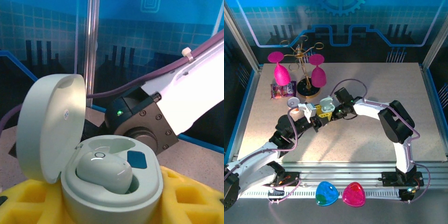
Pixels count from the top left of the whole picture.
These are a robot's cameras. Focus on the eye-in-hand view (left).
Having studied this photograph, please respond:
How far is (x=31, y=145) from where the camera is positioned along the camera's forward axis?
6.1 centimetres

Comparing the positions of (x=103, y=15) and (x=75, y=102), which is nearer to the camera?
(x=75, y=102)

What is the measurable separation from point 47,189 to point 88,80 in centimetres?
86.2

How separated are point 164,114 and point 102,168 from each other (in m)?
0.126

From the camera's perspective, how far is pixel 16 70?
1.994 feet

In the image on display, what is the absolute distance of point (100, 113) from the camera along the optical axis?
33.33 inches

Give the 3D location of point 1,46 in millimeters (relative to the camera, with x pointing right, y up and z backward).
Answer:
(-337, 202, -545)

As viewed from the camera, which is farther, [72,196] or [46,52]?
[46,52]

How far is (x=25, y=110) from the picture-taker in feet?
0.204

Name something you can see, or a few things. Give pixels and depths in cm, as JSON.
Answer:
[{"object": "lid", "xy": [51, 130], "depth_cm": 7.7}, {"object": "socket", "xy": [122, 145], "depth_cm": 10.0}, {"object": "charging case", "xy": [114, 205], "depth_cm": 6.1}]

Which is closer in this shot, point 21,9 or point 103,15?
point 21,9

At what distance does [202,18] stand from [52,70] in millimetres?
581

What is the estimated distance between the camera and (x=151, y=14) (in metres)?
0.692

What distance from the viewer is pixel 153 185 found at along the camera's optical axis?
7.0cm

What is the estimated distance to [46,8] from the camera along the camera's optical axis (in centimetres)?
63.4

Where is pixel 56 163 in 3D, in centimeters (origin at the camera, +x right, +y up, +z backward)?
(-2.4, -2.2, -7.8)

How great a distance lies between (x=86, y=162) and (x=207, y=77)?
15.7 centimetres

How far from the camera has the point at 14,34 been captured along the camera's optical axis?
1.866 ft
